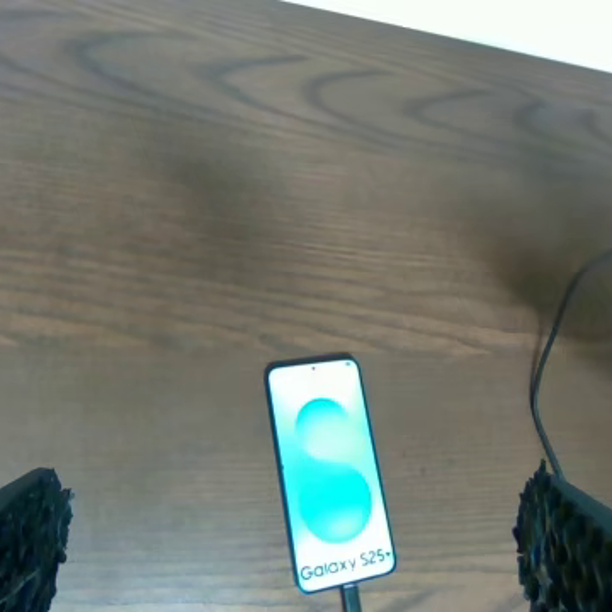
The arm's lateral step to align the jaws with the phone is 0.8 inches right.
